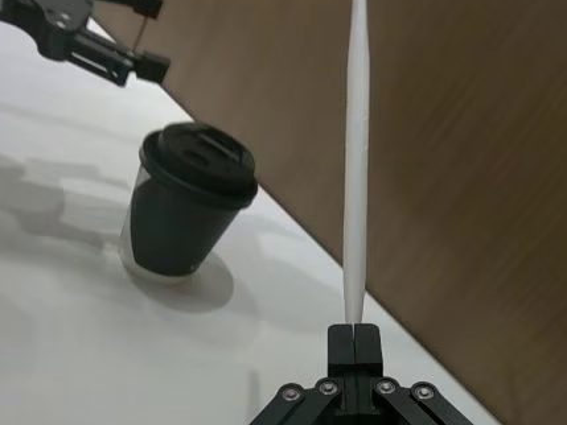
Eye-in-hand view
Query: depth from camera for the surface at <73, 209>
Reply in plain English.
Result: I'd say 0.427 meters.
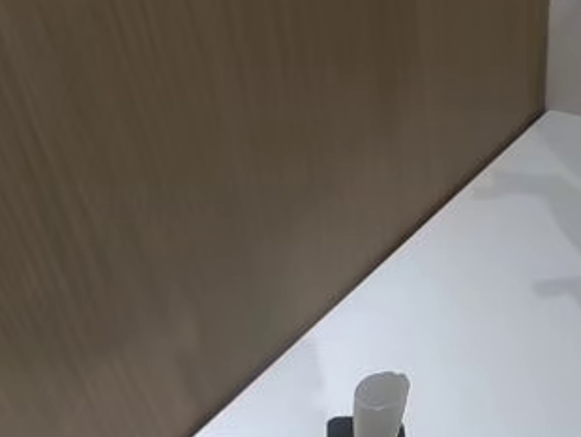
Query: depth from camera for the surface at <553, 149>
Reply in plain English.
Result: I'd say 0.770 meters.
